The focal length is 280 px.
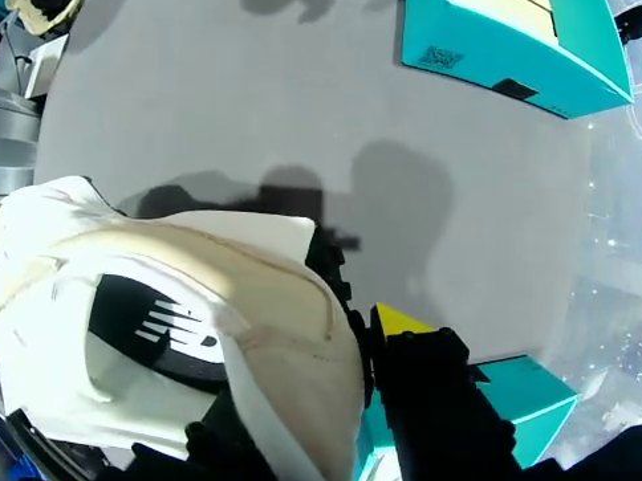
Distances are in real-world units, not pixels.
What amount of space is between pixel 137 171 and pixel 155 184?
0.122ft

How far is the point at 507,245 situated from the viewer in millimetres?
320

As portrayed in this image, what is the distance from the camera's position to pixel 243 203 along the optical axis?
0.311 m

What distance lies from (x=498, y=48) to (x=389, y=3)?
0.173 m

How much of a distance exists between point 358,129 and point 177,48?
0.895ft

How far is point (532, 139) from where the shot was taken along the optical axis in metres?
0.293

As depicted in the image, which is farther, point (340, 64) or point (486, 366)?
point (486, 366)

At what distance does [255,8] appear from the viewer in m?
0.267

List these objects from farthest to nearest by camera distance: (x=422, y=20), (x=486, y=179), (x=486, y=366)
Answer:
(x=486, y=366) → (x=486, y=179) → (x=422, y=20)

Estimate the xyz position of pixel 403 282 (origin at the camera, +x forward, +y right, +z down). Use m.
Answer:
(0.327, 0.098, 0.053)

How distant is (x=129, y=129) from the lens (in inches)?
11.57

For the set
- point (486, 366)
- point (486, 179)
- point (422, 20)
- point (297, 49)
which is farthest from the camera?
point (486, 366)

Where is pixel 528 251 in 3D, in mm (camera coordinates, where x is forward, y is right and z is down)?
(321, 291, 25)

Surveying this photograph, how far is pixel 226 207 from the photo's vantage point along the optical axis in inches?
12.28

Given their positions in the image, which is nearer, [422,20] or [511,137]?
[422,20]

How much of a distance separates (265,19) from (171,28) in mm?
143

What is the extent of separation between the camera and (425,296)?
1.083 ft

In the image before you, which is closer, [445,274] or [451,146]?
[451,146]

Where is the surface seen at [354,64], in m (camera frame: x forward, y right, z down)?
(0.282, 0.036, -0.206)

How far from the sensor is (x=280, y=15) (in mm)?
269

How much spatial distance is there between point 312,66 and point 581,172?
0.447m

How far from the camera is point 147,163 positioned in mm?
302

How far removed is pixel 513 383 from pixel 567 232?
0.807ft
